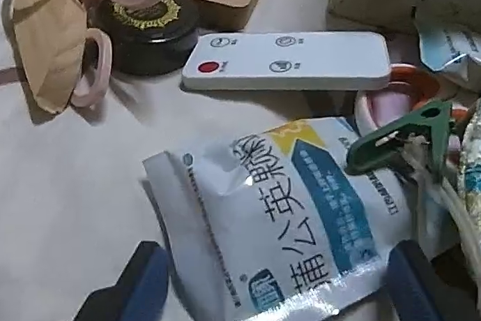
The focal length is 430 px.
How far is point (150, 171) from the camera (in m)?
0.131
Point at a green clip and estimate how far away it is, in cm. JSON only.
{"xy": [405, 137], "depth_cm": 13.0}
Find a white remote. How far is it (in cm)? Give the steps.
Location: (286, 70)
Opposite edges: (186, 61), (390, 60)
Span in pixels = sqrt((390 - 186)^2 + (61 - 60)^2) = 204 px
True span: about 8.4 cm
Distance from the camera = focal length * true span / span in pixels = 430 * 8.4 / 204 = 17.7 cm
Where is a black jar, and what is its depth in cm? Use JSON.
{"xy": [150, 32], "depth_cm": 17.0}
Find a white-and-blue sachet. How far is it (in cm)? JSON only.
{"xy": [272, 213], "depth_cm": 12.0}
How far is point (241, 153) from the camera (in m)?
0.129
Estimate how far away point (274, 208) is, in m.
0.120
